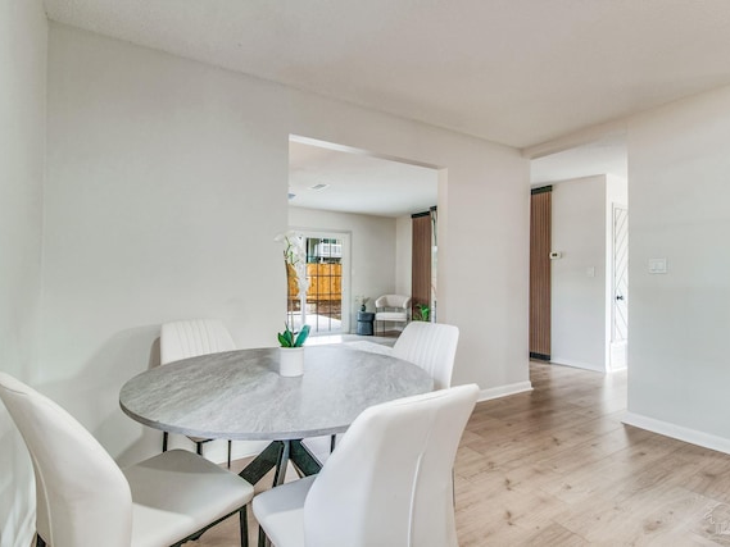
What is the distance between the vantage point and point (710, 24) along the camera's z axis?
1.93 meters

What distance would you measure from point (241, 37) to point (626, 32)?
6.83 ft

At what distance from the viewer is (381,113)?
9.92 feet

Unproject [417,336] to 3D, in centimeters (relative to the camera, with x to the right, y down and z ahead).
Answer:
(30, 36, 212)

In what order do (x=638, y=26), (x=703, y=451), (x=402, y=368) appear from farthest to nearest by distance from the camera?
1. (x=703, y=451)
2. (x=638, y=26)
3. (x=402, y=368)

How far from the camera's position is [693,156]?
271cm

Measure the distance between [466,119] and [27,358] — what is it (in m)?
3.26

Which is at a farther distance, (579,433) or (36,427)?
(579,433)

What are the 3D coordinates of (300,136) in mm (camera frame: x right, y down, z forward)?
(-454, -972, 2669)

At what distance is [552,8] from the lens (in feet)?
5.99

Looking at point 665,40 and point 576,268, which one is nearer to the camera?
point 665,40

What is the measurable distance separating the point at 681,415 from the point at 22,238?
13.4 feet

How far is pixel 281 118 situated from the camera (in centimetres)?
258

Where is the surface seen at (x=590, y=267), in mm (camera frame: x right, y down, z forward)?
(2867, -80, 4772)

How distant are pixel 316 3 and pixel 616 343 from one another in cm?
498

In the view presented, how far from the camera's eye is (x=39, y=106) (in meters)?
1.81

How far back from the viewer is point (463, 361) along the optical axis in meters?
3.47

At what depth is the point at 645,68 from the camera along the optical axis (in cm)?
236

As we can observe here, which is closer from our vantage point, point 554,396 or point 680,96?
point 680,96

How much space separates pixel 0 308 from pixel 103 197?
95 cm

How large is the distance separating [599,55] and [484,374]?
2.65 meters

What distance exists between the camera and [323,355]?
192cm

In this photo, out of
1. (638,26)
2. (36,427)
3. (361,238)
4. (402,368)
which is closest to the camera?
(36,427)
